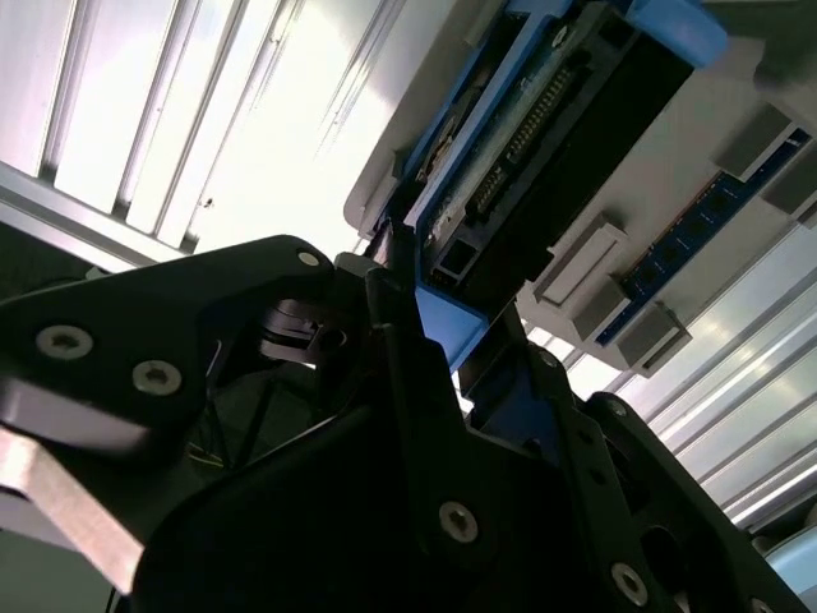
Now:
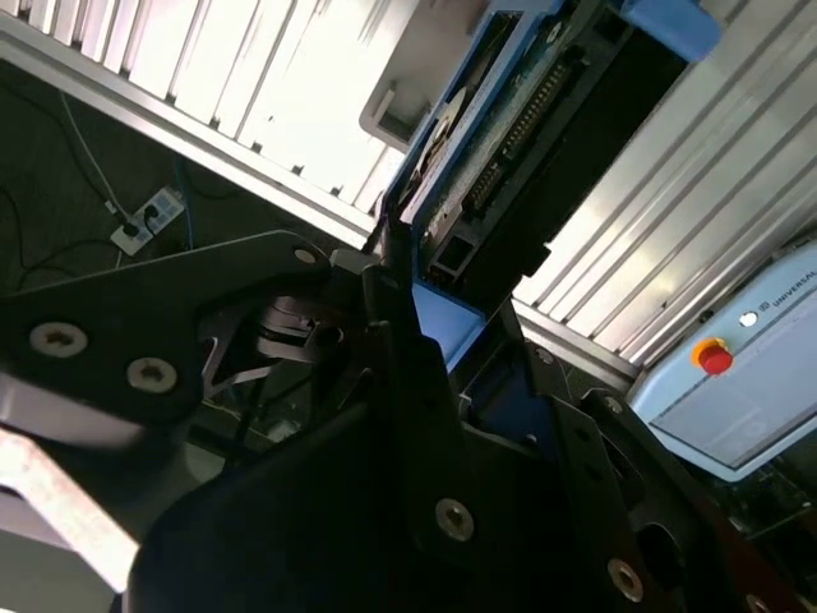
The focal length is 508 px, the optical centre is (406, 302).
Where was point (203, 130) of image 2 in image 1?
[103, 222]
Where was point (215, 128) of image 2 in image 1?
[122, 218]
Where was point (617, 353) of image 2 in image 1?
hidden
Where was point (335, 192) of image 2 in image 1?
hidden
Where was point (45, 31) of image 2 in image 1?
out of view
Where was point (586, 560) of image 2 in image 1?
on the gripper
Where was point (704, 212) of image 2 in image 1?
out of view
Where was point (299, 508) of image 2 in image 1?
on the gripper
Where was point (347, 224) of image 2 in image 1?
hidden
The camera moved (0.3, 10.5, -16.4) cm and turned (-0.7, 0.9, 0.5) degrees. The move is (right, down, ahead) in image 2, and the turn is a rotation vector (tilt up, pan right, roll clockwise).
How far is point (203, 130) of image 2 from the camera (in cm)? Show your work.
In image 1: (103, 222)
Lens distortion: small
With the camera's turn undone = (103, 222) rotated by (0.7, -0.9, -0.5) degrees = (91, 218)
Disparity in x = 91 − 203 = -112 px
Pixels from centre = 91 − 406 = -315 px
Depth = (focal length × move right − pixels from centre × move ahead) / disparity = (508 × 0.3 − (-315) × (-16.4)) / (-112) = (152.4 − 5166) / (-112) = -5013.6 / (-112) = 44.8 cm
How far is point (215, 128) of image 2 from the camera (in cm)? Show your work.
In image 1: (122, 218)
Lens distortion: small
With the camera's turn undone = (122, 218) rotated by (0.7, -0.9, -0.5) degrees = (110, 213)
Disparity in x = 110 − 215 = -105 px
Pixels from centre = 110 − 406 = -296 px
Depth = (focal length × move right − pixels from centre × move ahead) / disparity = (508 × 0.3 − (-296) × (-16.4)) / (-105) = (152.4 − 4854.4) / (-105) = -4702 / (-105) = 44.8 cm
